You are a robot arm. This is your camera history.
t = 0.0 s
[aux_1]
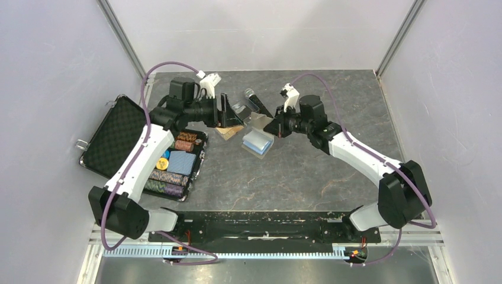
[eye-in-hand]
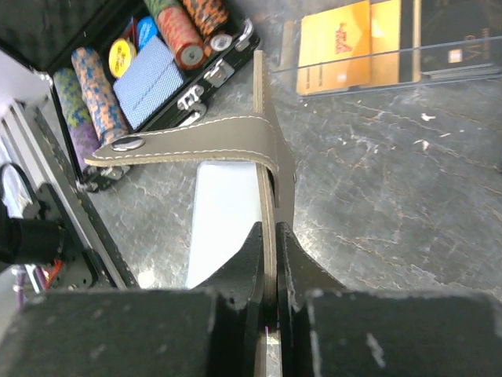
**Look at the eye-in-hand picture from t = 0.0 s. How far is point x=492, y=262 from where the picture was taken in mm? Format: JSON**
{"value_mm": 246}

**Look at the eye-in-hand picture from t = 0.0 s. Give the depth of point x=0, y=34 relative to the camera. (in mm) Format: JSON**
{"value_mm": 495}

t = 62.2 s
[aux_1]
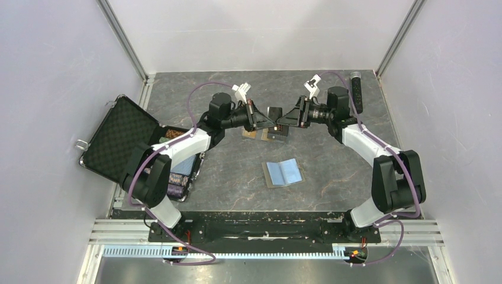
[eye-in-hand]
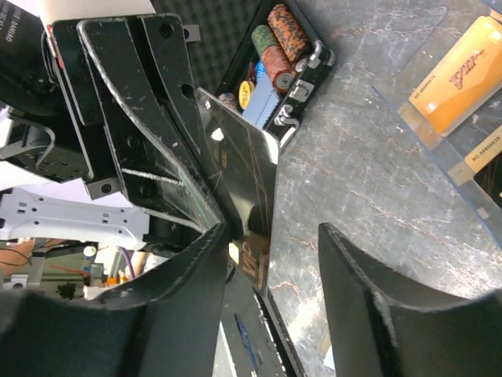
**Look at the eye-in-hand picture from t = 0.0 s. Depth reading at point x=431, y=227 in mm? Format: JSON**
{"value_mm": 271}

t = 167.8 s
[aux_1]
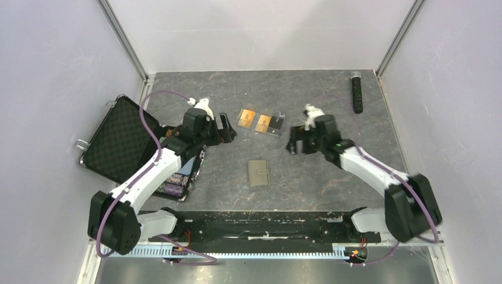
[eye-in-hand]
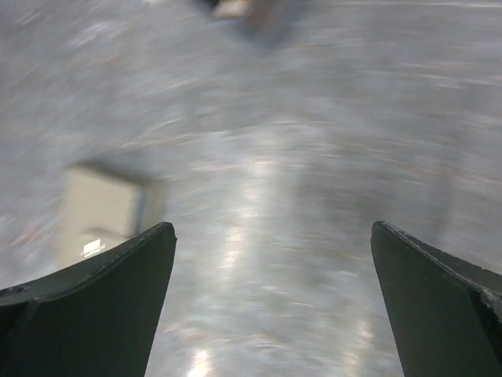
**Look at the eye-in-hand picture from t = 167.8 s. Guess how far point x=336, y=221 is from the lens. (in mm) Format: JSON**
{"value_mm": 218}

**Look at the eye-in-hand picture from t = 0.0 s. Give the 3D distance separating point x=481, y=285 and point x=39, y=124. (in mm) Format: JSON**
{"value_mm": 680}

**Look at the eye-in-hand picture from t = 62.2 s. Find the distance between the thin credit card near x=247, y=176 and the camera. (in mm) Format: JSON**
{"value_mm": 138}

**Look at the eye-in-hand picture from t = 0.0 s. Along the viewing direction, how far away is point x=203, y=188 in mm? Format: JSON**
{"value_mm": 199}

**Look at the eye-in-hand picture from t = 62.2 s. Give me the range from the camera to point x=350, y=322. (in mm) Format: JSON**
{"value_mm": 86}

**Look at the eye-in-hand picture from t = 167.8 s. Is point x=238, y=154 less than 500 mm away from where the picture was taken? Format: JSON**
{"value": true}

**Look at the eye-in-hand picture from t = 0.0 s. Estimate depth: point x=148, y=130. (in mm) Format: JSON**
{"value_mm": 411}

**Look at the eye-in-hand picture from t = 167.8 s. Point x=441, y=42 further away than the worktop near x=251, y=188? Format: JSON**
{"value": false}

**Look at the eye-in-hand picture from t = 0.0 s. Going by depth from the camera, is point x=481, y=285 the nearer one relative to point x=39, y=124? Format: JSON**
{"value": true}

